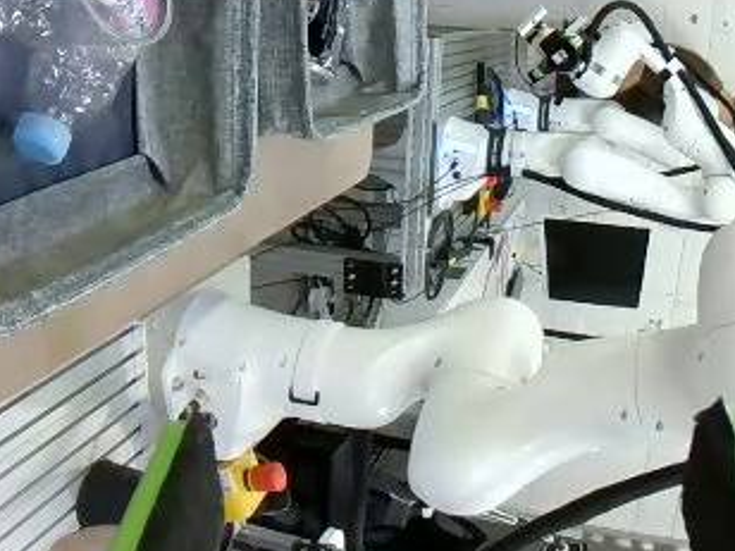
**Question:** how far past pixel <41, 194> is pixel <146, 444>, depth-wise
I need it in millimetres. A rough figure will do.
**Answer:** approximately 440 mm

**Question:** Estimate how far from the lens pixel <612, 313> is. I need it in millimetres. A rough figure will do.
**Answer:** approximately 3326 mm

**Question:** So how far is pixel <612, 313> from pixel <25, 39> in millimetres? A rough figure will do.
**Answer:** approximately 3108 mm

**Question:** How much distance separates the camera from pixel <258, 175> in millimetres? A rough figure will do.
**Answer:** approximately 794 mm

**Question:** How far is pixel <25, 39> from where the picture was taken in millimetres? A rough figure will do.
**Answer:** approximately 456 mm

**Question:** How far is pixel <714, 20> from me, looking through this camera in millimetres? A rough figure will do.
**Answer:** approximately 3210 mm

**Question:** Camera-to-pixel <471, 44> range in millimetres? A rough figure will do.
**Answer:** approximately 2217 mm

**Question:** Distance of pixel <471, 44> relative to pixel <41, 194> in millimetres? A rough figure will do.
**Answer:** approximately 1868 mm

